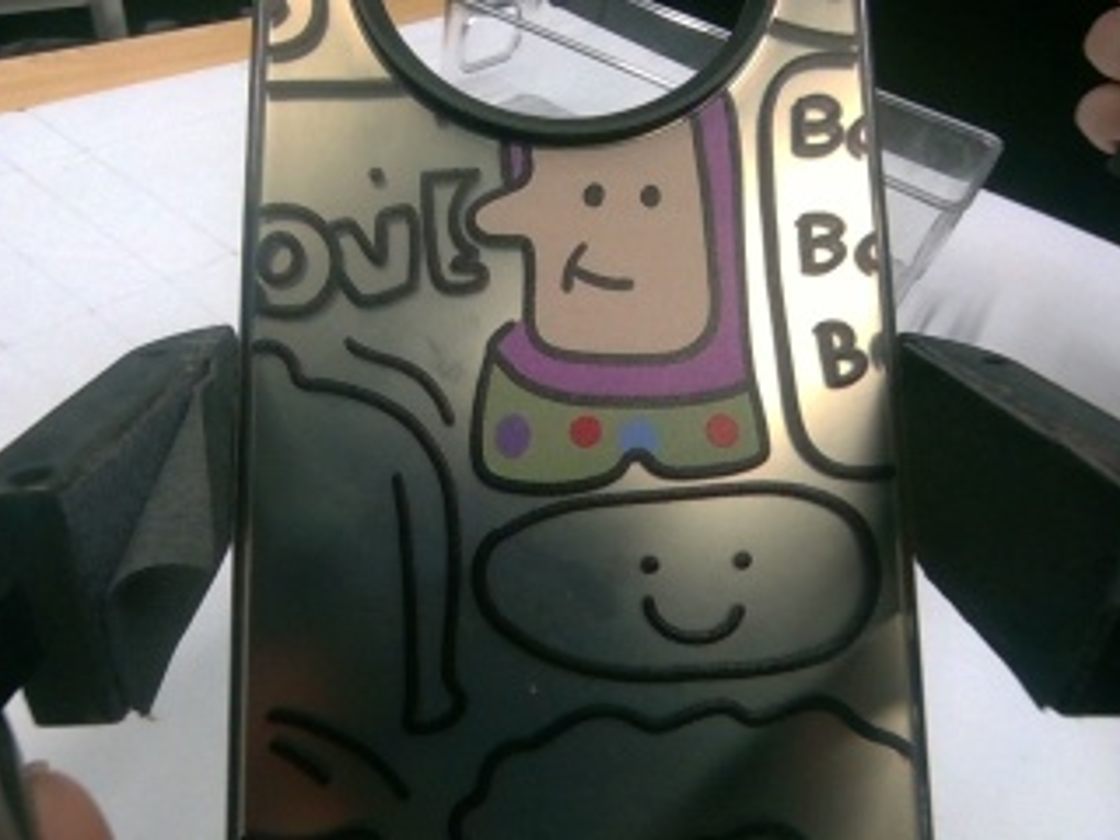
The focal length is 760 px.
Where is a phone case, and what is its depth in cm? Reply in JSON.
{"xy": [579, 624], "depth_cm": 8.2}
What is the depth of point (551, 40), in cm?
35.6
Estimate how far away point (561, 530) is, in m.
0.083
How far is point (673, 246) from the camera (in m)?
0.086
